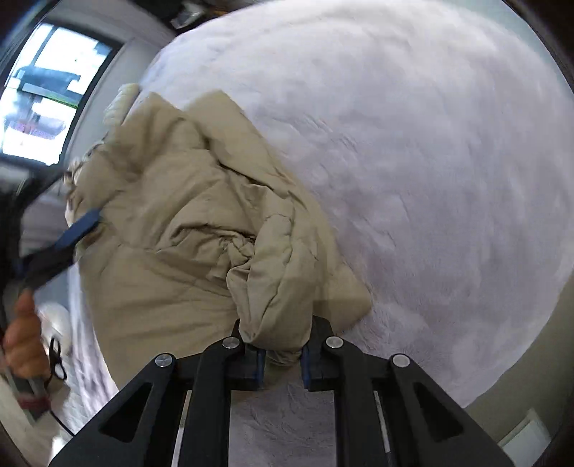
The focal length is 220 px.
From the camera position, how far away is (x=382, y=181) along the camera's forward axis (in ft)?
0.396

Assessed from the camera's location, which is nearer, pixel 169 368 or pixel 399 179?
pixel 169 368

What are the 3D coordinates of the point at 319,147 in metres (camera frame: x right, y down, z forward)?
(0.028, -0.075, 0.154)

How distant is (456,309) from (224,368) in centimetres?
11.2

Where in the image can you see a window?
(40, 93)

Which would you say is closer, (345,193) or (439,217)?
(439,217)

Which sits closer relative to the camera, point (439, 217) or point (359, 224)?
point (439, 217)

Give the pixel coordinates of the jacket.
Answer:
(172, 229)

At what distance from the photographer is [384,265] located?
0.373 feet

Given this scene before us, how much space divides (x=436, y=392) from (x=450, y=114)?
6.38 inches

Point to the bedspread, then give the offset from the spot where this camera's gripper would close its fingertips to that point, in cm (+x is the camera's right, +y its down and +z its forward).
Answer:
(412,161), offset (7.8, -8.8, -1.9)

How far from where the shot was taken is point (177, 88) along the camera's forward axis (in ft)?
1.295

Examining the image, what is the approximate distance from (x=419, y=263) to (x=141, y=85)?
131.7 centimetres

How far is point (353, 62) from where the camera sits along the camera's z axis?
5.71 inches

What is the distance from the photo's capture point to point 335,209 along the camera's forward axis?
0.454ft

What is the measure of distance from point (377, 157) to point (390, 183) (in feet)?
0.066

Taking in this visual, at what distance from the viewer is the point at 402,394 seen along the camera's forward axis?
47 mm

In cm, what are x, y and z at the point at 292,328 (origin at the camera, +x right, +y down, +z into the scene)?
(0.4, 2.9, 7.6)

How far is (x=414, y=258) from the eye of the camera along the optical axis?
0.104 m

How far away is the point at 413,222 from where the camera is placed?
0.107 meters
